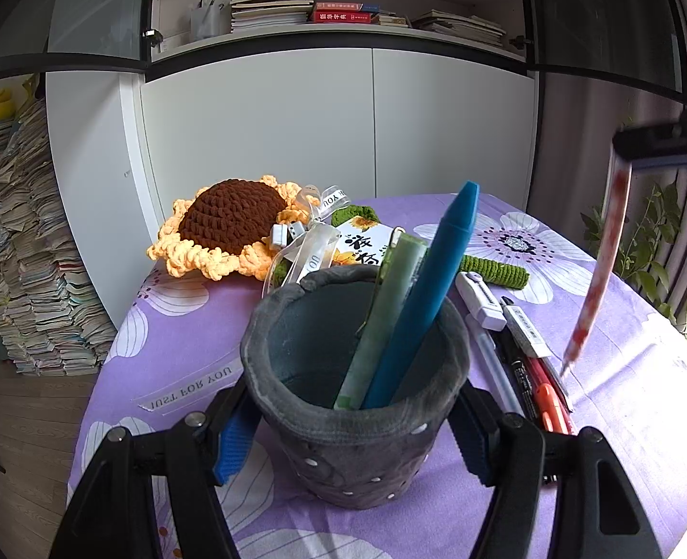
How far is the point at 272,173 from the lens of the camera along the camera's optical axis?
606 mm

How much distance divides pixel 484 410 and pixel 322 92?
63.8cm

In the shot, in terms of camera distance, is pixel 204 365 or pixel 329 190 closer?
pixel 204 365

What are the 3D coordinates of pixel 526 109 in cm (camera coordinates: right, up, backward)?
(52.6, 50.3, -62.8)

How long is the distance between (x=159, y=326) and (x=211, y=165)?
450 mm

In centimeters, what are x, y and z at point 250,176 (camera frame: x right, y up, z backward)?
(-20.5, 22.5, -59.8)

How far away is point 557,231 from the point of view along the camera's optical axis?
747 mm

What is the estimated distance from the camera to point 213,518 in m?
0.040

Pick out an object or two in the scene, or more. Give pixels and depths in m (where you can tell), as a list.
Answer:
- green pen [388,308]: 0.096 m
- grey felt pen holder [355,433]: 0.060 m
- blue pen [431,299]: 0.081 m
- purple flowered tablecloth [618,404]
- crochet sunflower [231,227]: 0.275 m

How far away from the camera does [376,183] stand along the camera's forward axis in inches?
26.62

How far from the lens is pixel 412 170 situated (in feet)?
2.218

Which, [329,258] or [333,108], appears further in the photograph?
[333,108]

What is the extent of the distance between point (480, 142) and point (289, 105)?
1.633 feet

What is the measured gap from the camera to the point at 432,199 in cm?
47.4

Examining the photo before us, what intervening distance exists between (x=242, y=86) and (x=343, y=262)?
0.495m

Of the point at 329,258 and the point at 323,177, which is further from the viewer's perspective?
the point at 323,177

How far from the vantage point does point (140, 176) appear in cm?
49.4

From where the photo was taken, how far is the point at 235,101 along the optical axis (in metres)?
0.499
